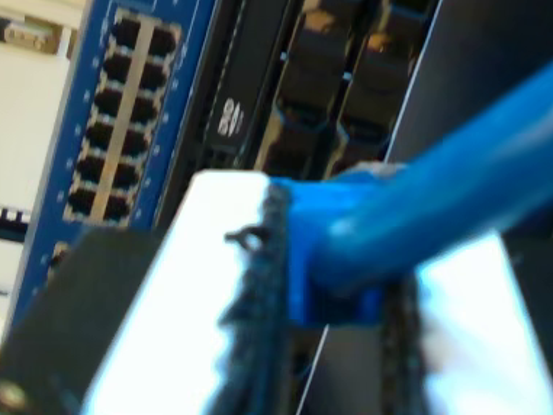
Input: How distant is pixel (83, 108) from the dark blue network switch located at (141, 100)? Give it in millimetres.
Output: Roughly 22 millimetres.
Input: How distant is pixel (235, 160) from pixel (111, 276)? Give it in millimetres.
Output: Roughly 280 millimetres.
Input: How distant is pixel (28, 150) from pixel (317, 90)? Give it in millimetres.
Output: Roughly 2558 millimetres.
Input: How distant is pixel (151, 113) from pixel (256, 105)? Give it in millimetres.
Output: Roughly 42 millimetres.
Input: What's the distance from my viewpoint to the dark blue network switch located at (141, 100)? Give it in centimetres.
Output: Roughly 36.1 centimetres.
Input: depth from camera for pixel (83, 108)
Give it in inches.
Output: Roughly 14.2 inches.
